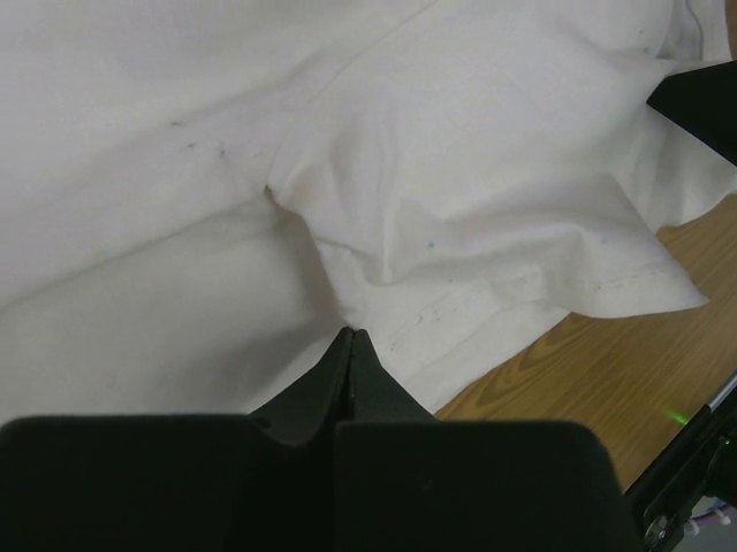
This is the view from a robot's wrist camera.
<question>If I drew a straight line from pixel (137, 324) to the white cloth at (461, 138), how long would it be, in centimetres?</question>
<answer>Pixel (137, 324) and the white cloth at (461, 138) sit about 11.9 cm from each other.</answer>
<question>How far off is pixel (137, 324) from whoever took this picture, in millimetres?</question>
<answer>Pixel (137, 324) lies at roughly 129 mm from the camera.</answer>
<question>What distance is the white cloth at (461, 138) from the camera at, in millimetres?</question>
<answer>The z-distance from the camera to the white cloth at (461, 138) is 155 mm.</answer>
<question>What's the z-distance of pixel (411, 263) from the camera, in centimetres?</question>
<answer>Measured from the camera, pixel (411, 263) is 15.5 cm away.</answer>
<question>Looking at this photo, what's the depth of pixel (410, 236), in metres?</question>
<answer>Pixel (410, 236) appears at a camera distance of 0.153 m.</answer>
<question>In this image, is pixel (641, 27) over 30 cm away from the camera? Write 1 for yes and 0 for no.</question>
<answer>0</answer>
